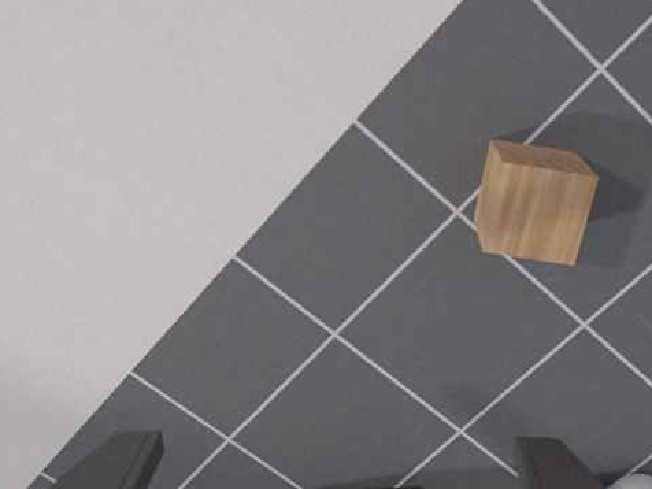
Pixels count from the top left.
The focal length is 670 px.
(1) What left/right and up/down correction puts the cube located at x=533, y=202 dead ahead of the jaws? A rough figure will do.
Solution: Right 0.05 m / up 0.03 m.
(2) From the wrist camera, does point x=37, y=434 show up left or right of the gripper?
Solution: Left.
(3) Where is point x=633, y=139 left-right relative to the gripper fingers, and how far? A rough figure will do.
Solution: Right 0.08 m.
